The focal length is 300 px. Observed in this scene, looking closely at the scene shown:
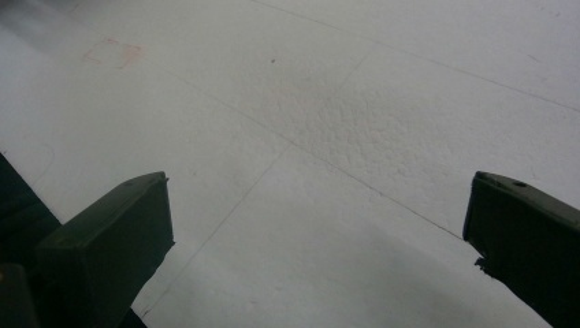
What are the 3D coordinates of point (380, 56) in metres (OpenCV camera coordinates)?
(0.058, -0.068, 0.188)

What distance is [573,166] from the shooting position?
137 millimetres

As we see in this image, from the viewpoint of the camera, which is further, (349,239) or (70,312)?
(349,239)

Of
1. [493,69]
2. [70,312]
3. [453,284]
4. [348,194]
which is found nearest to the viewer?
[70,312]

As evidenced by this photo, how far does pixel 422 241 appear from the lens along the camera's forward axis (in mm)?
131

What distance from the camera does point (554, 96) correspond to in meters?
0.157

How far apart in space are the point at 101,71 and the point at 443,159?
23.9cm

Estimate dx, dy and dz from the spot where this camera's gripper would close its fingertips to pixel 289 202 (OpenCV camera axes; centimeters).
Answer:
(-0.9, 1.3, 3.7)

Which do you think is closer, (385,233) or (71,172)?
(385,233)

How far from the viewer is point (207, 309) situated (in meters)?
0.130

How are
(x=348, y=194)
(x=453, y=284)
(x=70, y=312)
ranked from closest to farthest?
(x=70, y=312) < (x=453, y=284) < (x=348, y=194)

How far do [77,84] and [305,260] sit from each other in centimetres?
21.1

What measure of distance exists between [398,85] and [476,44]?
58 mm

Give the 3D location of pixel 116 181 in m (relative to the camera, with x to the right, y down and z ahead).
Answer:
(-0.099, 0.010, 0.170)

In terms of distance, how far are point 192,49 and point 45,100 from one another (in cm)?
11.2

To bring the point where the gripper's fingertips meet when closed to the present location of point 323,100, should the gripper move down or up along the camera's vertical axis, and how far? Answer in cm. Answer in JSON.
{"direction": "up", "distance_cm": 4.4}

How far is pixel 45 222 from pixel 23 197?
2.6 cm

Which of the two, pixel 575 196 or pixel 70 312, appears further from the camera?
pixel 575 196

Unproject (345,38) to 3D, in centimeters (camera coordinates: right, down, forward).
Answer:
(3.8, -8.4, 20.1)

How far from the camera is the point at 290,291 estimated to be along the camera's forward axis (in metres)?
0.129

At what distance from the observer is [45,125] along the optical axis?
0.659 ft

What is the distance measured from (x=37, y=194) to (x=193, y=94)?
0.355ft

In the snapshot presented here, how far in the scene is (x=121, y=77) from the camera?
214 mm

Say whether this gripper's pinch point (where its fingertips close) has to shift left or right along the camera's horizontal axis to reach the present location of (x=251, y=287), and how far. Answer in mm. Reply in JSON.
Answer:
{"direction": "left", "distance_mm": 26}

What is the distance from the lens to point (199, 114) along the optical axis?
18.6 centimetres

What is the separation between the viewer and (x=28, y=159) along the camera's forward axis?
0.188 metres

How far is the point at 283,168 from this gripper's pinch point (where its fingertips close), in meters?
0.048
